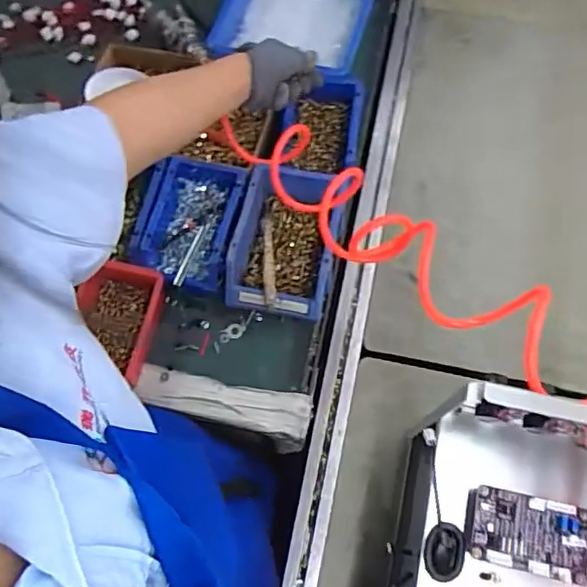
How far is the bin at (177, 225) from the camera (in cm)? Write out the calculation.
Endpoints: (199, 160), (169, 283)
Real span ~ 16.4 cm
Span in pixels = sqrt((199 - 169)**2 + (283 - 160)**2) = 127 px
Focal length ~ 570 px
Distance from the camera = focal length * real span / span in pixels = 570 * 16.4 / 127 = 73.6 cm
